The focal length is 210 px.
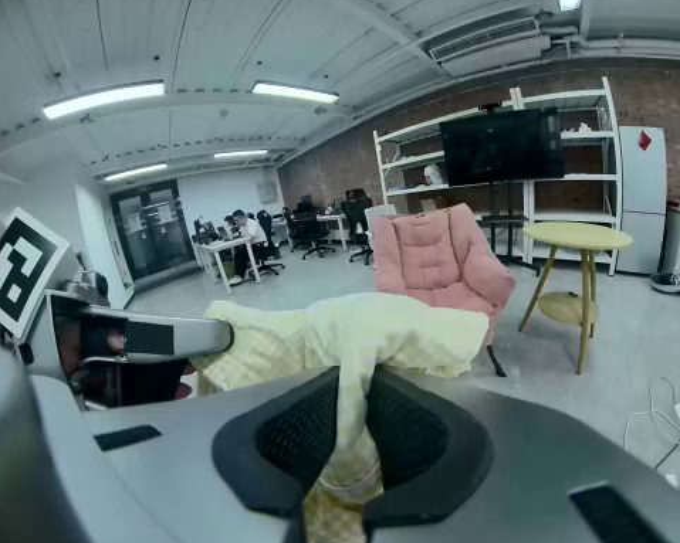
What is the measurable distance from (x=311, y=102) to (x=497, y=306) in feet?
12.34

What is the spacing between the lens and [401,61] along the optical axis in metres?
2.08

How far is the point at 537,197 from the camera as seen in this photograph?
1.92 metres

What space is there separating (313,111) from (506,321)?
3775 mm

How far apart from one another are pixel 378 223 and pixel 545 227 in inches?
39.05

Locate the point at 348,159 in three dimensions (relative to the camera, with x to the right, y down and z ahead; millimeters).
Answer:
(148, -2332, 4126)

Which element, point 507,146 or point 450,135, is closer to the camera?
point 507,146

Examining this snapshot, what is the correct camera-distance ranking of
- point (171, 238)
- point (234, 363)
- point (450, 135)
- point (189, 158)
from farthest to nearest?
point (171, 238), point (189, 158), point (450, 135), point (234, 363)

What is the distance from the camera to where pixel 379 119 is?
3.28 metres

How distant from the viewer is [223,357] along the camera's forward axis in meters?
0.15

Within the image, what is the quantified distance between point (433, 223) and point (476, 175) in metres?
1.24

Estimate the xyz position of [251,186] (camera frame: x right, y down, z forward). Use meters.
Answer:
(-2.576, -2.422, 5.761)

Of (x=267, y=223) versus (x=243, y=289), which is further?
(x=267, y=223)

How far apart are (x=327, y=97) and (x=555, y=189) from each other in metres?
3.15

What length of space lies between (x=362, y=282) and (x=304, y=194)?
13.103ft

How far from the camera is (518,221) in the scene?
1.69 m

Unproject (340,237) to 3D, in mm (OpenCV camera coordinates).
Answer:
(-6, -775, 4834)

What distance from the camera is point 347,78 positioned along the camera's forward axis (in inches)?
95.42

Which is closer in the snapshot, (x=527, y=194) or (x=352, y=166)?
(x=527, y=194)

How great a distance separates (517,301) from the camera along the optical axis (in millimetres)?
1446

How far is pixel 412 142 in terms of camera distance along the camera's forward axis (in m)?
2.98

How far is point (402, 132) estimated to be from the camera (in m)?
2.50

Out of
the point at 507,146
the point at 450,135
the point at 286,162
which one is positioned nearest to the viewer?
the point at 507,146
